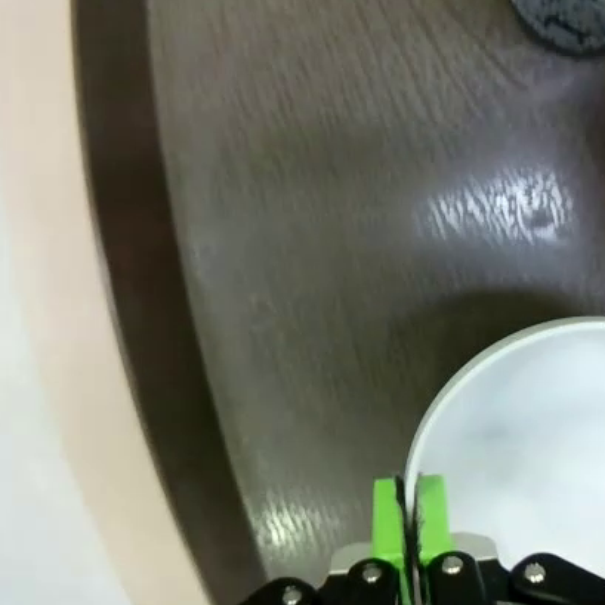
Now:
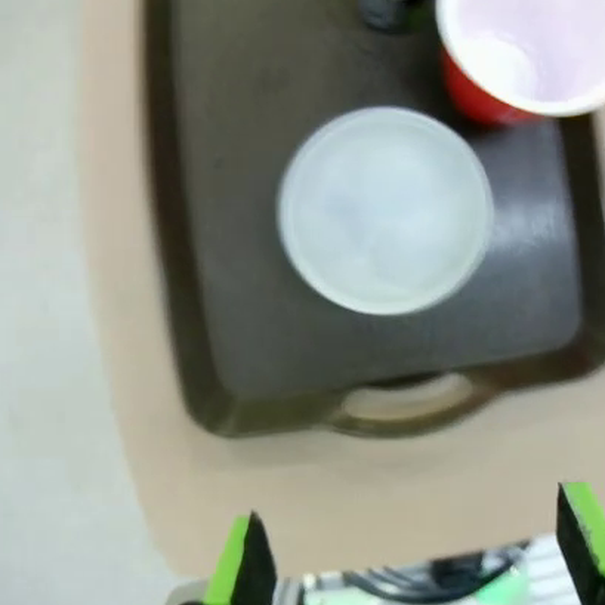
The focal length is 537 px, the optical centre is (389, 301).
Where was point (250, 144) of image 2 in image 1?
[303, 276]
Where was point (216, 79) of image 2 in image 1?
[227, 139]
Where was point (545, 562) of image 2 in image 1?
out of view
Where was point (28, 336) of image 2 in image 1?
out of view
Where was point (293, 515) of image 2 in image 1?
out of view
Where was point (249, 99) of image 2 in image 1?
[295, 185]
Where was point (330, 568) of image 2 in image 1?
out of view
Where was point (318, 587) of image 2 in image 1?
out of view
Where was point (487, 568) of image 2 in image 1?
out of view
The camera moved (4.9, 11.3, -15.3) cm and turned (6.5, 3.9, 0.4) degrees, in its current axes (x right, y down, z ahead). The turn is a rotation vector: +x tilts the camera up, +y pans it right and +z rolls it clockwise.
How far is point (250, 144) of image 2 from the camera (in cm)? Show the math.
Match in image 1: (303, 276)
Lens distortion: too large to triangulate
Depth by eye: about 32.7 cm
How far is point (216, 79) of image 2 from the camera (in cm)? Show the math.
Match in image 1: (227, 139)
Lens distortion: too large to triangulate
Depth by eye: about 32.2 cm
